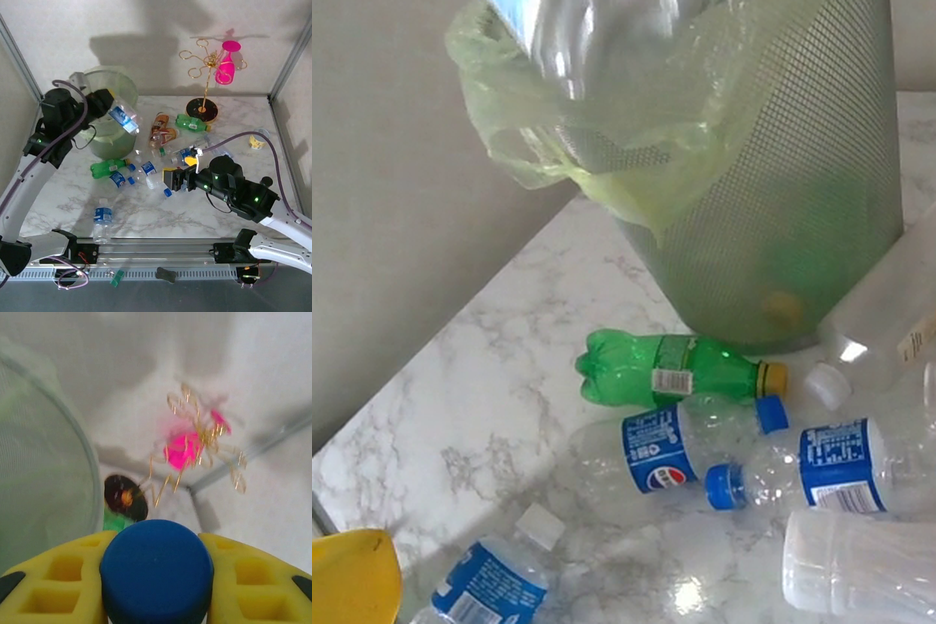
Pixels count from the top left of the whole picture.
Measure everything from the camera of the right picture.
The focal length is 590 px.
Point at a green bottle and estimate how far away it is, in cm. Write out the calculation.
Pixel: (676, 370)
Endpoints: (575, 365), (785, 374)
Apparent size = sqrt((785 - 575)^2 + (374 - 365)^2) = 210 px
Physical size ≈ 16.2 cm
Depth = focal length * physical size / apparent size = 590 * 16.2 / 210 = 45.5 cm
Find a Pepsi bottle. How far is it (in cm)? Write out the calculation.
Pixel: (669, 453)
Endpoints: (578, 470), (786, 415)
Apparent size = sqrt((786 - 578)^2 + (470 - 415)^2) = 215 px
Physical size ≈ 15.3 cm
Depth = focal length * physical size / apparent size = 590 * 15.3 / 215 = 42.0 cm
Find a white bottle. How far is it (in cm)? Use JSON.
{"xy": [878, 565], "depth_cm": 29.5}
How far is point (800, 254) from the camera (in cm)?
38.9
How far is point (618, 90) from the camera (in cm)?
27.6
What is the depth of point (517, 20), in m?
0.266
